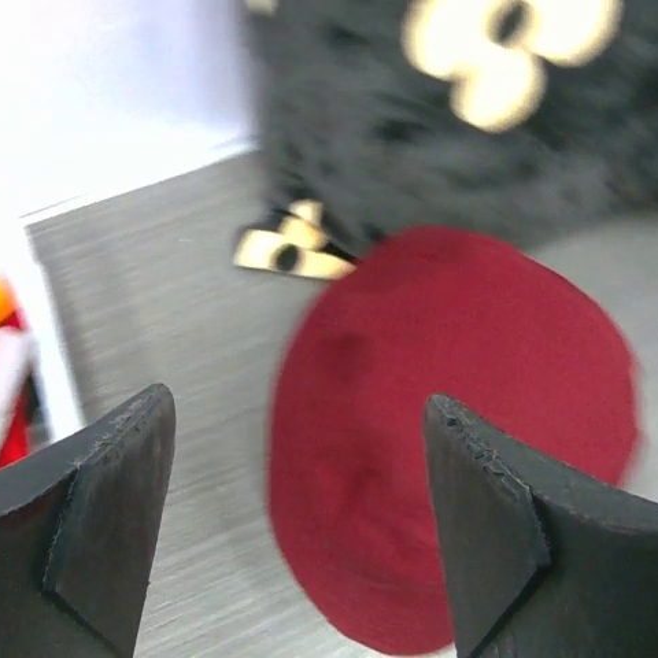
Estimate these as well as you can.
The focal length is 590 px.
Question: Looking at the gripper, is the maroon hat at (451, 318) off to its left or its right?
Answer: I'm going with right.

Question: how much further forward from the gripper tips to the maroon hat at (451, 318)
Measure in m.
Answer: That'd be 0.089 metres.

